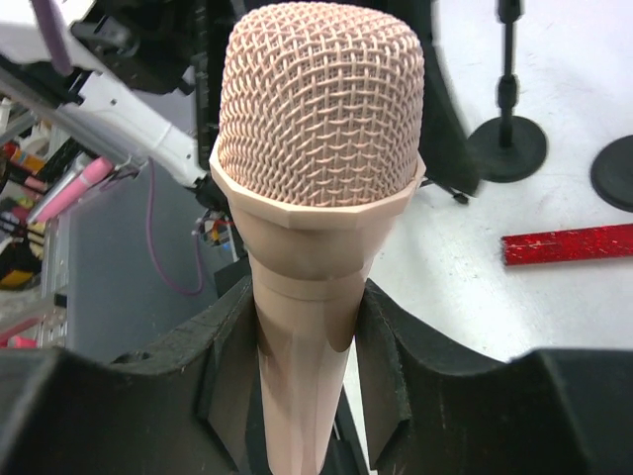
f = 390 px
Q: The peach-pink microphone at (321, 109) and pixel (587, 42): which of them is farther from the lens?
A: pixel (587, 42)
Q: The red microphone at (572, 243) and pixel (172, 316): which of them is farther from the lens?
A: pixel (172, 316)
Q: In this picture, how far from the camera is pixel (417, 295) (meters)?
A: 0.545 m
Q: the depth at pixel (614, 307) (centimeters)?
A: 44.9 cm
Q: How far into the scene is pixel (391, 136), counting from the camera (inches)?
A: 3.0 in
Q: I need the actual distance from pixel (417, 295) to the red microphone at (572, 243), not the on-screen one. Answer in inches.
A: 7.8 in
